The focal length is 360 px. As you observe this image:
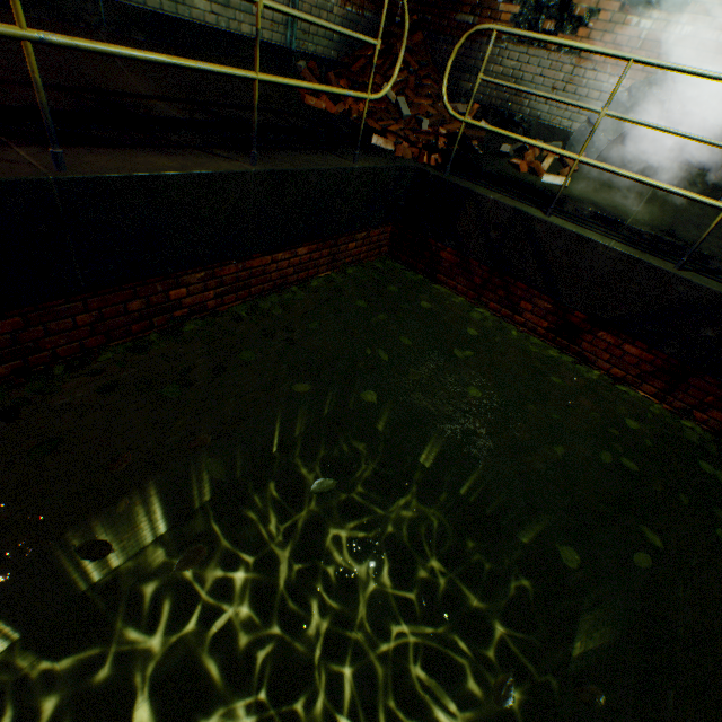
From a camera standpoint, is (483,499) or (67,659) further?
(483,499)

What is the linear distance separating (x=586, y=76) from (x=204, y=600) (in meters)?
8.39

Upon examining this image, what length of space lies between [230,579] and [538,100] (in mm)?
7886

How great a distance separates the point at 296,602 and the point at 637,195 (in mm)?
6981

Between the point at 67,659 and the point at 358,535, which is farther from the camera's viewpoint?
the point at 358,535

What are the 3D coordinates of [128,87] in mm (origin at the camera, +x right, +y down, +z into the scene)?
(-1980, -2325, 3068)

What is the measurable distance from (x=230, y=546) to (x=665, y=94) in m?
7.90

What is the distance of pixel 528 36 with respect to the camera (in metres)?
3.29

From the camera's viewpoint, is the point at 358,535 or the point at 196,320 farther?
the point at 358,535

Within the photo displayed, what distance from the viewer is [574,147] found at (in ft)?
16.3

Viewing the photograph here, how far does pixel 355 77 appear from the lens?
548 cm

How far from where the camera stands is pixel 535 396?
14.9 feet

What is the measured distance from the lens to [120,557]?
164 inches

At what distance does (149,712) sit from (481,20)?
9.61 meters

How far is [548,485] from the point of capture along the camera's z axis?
195 inches

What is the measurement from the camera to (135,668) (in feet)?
13.0

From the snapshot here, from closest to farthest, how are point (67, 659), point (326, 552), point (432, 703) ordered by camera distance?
1. point (67, 659)
2. point (432, 703)
3. point (326, 552)

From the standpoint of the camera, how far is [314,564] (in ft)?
17.6

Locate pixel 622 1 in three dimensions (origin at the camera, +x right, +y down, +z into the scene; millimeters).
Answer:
(3120, -4292, 4312)

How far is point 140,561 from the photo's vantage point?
429 centimetres

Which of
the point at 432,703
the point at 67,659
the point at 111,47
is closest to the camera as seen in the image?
the point at 111,47

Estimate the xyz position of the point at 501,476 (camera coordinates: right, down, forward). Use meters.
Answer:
(2.09, 1.72, 5.38)

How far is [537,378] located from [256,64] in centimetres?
414
